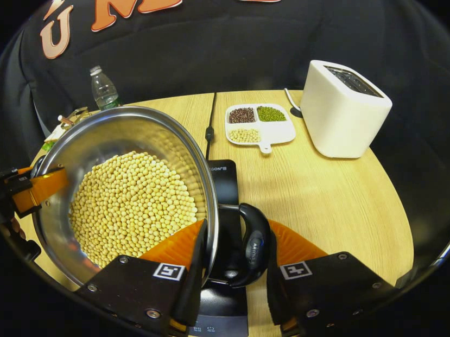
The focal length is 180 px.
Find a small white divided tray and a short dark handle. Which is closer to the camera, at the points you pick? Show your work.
Small white divided tray: pixel (276, 131), depth ~ 40.4 cm
Short dark handle: pixel (257, 235), depth ~ 11.2 cm
Compare the depths: 11.2 < 40.4
Closer to the camera: short dark handle
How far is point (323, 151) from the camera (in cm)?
33.2
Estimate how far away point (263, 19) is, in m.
0.438
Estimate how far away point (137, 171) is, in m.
0.218
